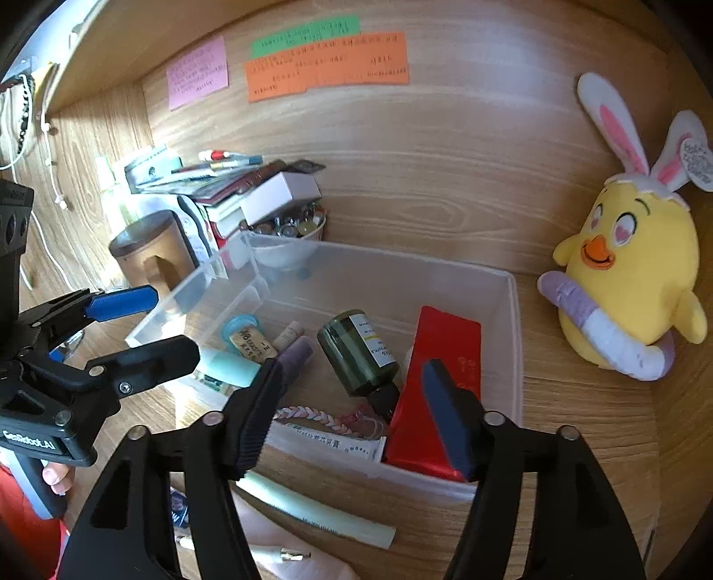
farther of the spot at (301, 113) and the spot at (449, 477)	the spot at (301, 113)
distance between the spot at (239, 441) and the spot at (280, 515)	12.2 centimeters
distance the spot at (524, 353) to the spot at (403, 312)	12.4 centimeters
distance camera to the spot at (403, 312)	25.0 centimeters
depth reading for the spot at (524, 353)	21.5 centimeters
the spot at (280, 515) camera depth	13.4 centimeters
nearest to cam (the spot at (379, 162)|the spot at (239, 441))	the spot at (239, 441)
